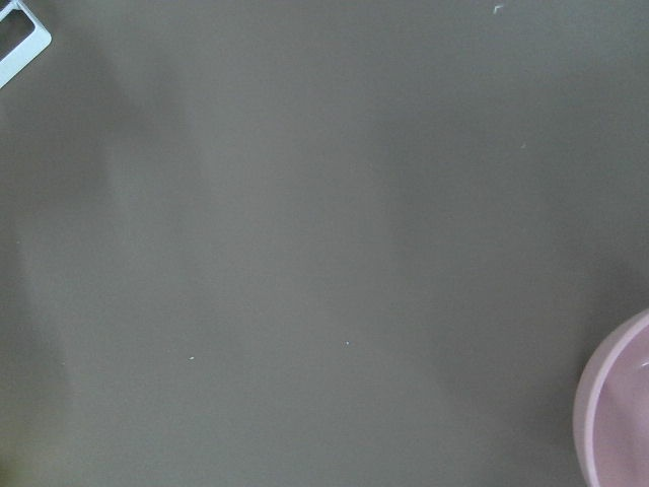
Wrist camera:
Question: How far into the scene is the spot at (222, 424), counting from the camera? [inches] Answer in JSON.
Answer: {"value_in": 10.4}

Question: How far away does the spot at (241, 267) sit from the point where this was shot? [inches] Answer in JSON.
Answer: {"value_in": 10.8}

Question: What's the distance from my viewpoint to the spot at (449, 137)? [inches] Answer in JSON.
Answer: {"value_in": 10.7}

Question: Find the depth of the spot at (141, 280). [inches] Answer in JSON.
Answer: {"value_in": 10.9}

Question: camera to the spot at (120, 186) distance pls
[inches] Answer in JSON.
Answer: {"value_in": 11.2}

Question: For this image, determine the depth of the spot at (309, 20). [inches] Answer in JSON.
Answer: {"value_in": 11.2}

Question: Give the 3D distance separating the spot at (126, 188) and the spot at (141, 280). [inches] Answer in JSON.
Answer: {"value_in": 2.2}

